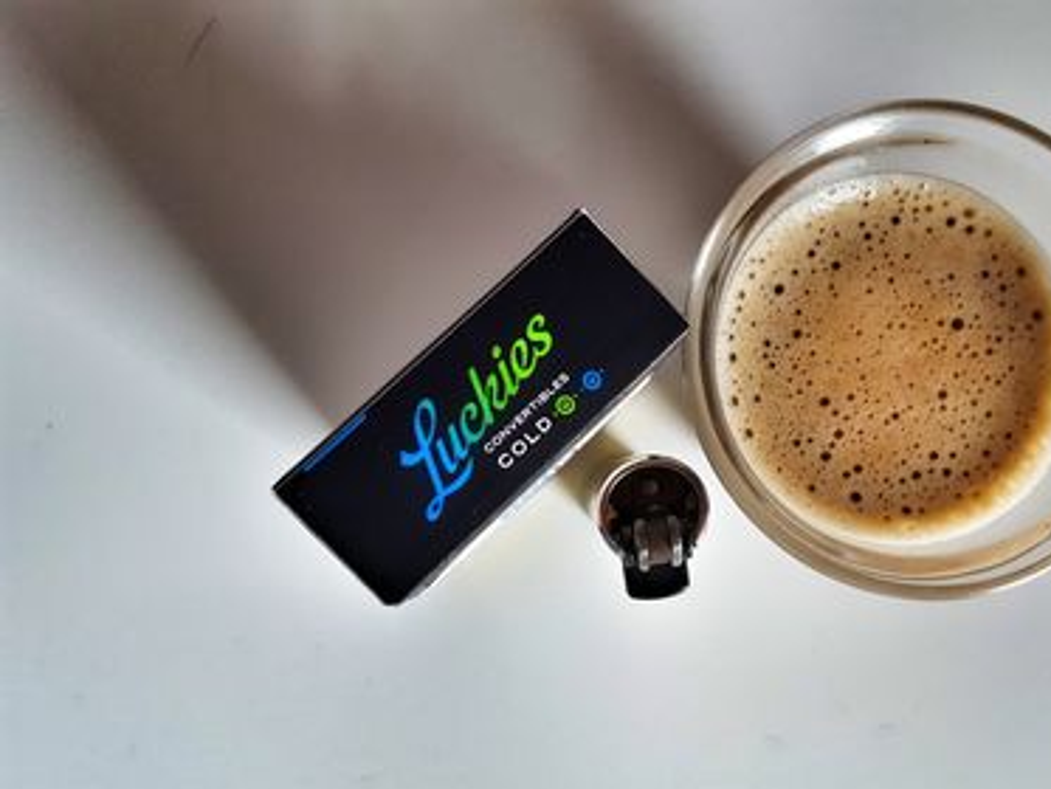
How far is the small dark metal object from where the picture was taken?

About 33.5 centimeters.

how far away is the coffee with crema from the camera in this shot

Roughly 34.7 centimeters from the viewpoint.

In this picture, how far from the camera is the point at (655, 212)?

35.3 centimeters or so.

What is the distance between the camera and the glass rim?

The camera is 33.3 centimeters from the glass rim.

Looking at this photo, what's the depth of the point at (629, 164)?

It's about 35.2 centimeters away.

